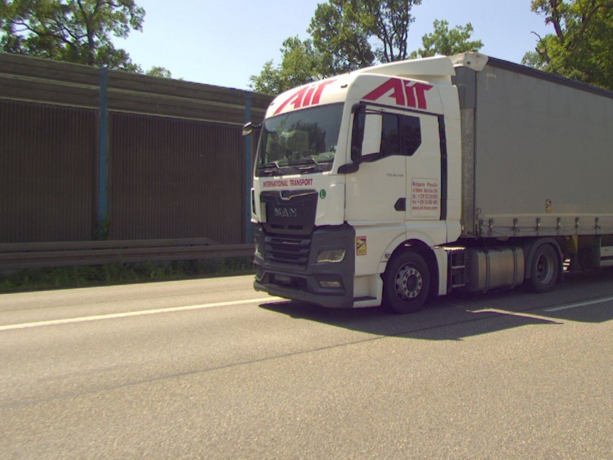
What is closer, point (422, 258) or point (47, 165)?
point (422, 258)

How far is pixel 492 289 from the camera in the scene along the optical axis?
970cm

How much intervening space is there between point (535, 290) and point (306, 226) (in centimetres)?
489

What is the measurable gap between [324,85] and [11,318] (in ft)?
18.2

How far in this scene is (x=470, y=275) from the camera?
9.38 m

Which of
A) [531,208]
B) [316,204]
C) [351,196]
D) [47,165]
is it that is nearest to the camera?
[351,196]

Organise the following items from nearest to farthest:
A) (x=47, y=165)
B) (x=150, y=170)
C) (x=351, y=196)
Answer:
(x=351, y=196), (x=47, y=165), (x=150, y=170)

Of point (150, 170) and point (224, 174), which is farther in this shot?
point (224, 174)

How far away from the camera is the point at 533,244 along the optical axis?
10.5 m

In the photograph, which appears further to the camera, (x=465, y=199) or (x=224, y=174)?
(x=224, y=174)

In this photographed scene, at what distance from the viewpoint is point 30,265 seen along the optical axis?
12420mm

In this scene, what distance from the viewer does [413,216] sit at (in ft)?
28.1

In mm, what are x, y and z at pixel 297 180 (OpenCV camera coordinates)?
(-119, -719, 8760)

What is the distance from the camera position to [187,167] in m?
15.9

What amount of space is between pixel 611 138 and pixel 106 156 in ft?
38.6

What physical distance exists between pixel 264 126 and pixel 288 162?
90 centimetres

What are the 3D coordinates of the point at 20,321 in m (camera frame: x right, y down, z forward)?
(-3.89, 1.19, 8.43)

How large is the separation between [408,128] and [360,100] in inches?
36.5

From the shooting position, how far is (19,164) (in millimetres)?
13646

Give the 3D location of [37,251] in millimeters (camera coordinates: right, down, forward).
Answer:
(-6032, 452, 13827)

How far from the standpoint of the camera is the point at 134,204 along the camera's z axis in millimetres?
15096

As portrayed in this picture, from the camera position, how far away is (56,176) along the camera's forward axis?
46.2ft

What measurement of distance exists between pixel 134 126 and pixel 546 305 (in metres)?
10.8
